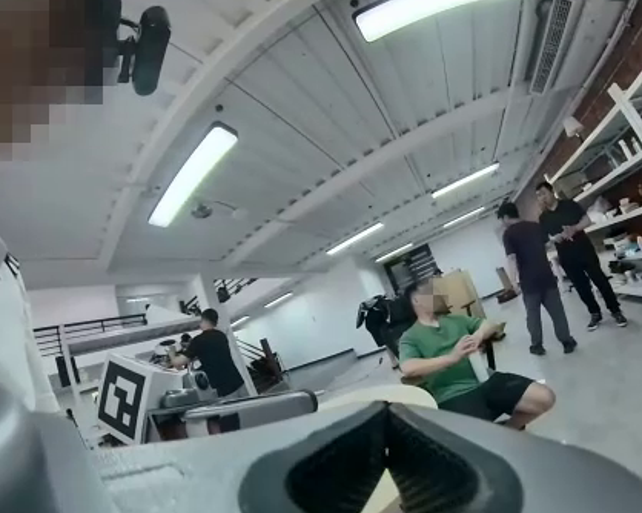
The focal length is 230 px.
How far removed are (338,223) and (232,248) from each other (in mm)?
1733

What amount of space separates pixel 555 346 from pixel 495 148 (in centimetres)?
304.6

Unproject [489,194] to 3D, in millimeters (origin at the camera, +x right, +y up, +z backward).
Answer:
(3332, 1422, -3929)

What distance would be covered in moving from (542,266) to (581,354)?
865 mm

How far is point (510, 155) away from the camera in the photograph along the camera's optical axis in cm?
305.0

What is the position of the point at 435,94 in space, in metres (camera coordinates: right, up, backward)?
(0.966, 1.597, -1.849)

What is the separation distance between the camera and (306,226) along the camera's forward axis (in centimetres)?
374.7

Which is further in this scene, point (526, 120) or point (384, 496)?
point (526, 120)

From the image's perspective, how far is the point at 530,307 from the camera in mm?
1512

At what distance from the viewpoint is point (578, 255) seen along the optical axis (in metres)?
1.333

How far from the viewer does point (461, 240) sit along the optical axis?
13.441 ft

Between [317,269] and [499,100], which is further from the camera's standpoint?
[317,269]

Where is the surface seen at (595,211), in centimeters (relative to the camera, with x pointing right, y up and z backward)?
(302.3, 70.0, -149.1)

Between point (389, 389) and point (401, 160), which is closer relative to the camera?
point (389, 389)

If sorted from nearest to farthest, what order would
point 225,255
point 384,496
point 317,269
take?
point 384,496 < point 225,255 < point 317,269

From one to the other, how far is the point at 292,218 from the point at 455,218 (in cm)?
312.2

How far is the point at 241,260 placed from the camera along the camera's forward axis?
12.155ft

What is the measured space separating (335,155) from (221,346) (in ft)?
7.130

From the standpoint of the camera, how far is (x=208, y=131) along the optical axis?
1373 mm

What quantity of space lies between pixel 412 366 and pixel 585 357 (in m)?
1.631

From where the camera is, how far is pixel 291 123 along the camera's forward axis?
75.31 inches

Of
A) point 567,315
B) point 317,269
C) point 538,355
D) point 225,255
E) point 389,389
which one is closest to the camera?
point 389,389

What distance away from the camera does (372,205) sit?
3760 millimetres
